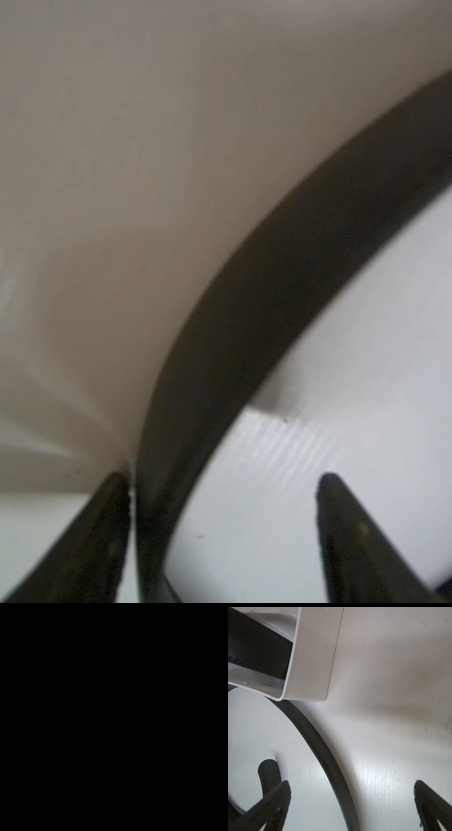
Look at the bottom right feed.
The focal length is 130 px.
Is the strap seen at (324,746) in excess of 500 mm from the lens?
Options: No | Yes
No
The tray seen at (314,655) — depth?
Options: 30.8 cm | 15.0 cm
15.0 cm
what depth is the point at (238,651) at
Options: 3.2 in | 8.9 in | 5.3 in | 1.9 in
5.3 in
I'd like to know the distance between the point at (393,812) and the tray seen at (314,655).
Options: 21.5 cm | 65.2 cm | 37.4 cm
21.5 cm
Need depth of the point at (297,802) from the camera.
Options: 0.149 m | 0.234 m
0.234 m
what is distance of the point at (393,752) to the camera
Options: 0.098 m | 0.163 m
0.163 m
